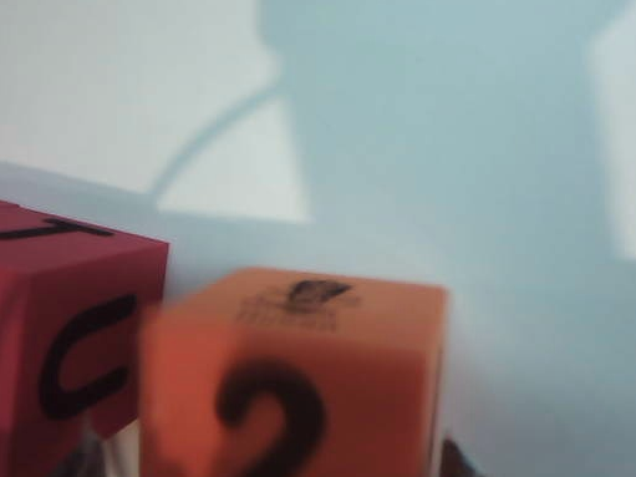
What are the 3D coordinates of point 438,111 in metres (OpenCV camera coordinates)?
(0.028, -0.029, 0.131)

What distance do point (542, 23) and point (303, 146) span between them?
0.06 meters

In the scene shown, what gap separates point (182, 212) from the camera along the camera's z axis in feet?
0.50

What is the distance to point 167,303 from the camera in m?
0.15

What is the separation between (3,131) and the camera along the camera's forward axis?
16.7 centimetres

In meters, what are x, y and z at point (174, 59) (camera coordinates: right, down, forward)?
(-0.037, -0.047, 0.149)

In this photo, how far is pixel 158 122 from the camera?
0.15 m

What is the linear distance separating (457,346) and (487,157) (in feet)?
0.15

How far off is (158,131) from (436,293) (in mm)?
84

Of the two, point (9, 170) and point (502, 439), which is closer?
point (502, 439)

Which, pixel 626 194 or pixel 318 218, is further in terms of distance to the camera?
pixel 318 218

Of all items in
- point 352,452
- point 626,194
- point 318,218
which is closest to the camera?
point 352,452

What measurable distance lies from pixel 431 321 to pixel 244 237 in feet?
0.20

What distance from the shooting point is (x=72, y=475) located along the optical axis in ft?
0.28

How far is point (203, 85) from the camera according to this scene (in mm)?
147

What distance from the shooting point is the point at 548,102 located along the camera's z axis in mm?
124

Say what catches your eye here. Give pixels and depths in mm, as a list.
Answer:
- orange block (293, 397): 93 mm

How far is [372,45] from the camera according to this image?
13.3 cm
